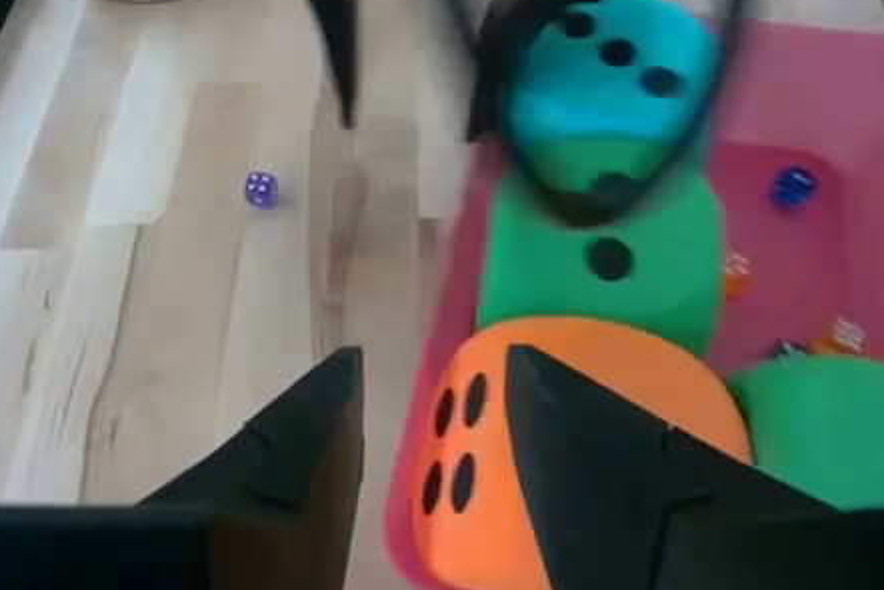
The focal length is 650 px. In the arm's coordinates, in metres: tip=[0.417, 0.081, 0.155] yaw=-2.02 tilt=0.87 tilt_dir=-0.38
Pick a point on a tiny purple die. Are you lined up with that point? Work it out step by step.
Tiny purple die: at (259, 191)
Going straight down, the gripper lands at: (443, 514)
Offset right in the picture ≈ -0.085 m
Offset up in the picture ≈ 0.152 m
Picture right, in the arm's axes = (cos(yaw), sin(yaw)) = (cos(-2.02), sin(-2.02)) = (-0.434, -0.901)
Picture up, in the arm's axes = (-sin(yaw), cos(yaw)) = (0.901, -0.434)
Move = offset right × picture right + offset up × picture up = -0.085 × (-0.434, -0.901) + 0.152 × (0.901, -0.434) = (0.174, 0.011) m
Target = tip + move = (0.417, 0.081) + (0.174, 0.011) = (0.591, 0.092) m
Distance to move = √(0.174² + 0.011²) = 0.174 m
Lined up (within 0.02 m)? 0.174 ≥ 0.02, so no
